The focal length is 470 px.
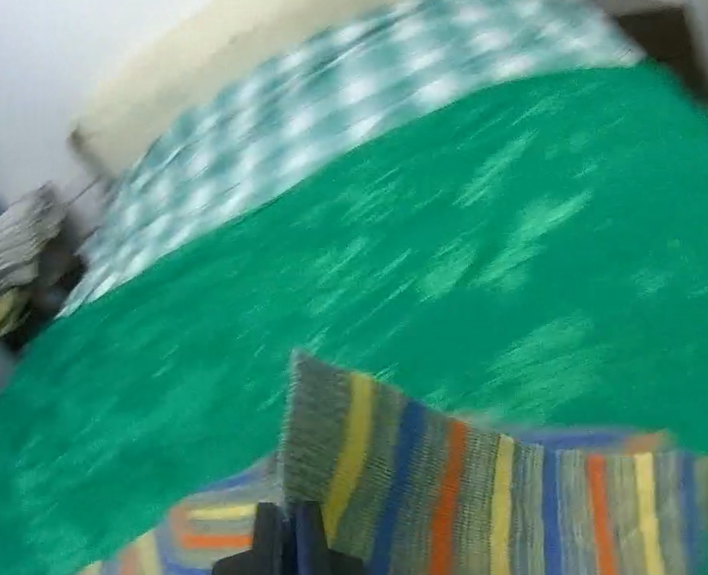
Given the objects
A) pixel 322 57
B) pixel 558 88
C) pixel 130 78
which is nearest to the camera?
pixel 558 88

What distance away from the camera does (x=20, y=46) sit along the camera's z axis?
1.40 m

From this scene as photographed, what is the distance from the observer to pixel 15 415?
0.86m

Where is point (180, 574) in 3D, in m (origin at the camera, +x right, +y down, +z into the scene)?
(-0.150, 0.249, 0.331)

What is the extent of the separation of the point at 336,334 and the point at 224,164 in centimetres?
89.2

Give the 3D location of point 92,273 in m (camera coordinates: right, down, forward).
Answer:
(-0.899, -0.085, 1.449)

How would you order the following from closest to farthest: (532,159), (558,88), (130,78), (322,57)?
(532,159) < (558,88) < (322,57) < (130,78)

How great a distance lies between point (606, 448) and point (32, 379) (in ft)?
4.05

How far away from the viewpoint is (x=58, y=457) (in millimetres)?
610

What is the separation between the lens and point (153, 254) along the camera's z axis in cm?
114.2

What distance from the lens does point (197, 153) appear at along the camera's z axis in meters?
1.31

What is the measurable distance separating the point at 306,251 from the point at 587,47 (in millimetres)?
717

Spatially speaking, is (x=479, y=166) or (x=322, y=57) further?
(x=322, y=57)

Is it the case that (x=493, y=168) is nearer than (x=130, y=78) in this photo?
Yes

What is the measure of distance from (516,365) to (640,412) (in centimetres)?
10.6

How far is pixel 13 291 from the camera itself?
1762 mm

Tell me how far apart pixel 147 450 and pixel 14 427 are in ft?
2.04

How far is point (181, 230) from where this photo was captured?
3.752 feet

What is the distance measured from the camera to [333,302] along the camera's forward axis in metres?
0.54

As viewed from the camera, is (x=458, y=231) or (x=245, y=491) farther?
(x=458, y=231)

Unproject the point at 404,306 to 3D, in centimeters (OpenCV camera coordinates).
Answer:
(5.0, 1.8, 46.3)

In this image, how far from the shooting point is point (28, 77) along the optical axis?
1.50m

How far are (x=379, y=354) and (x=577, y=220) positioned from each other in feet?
0.79
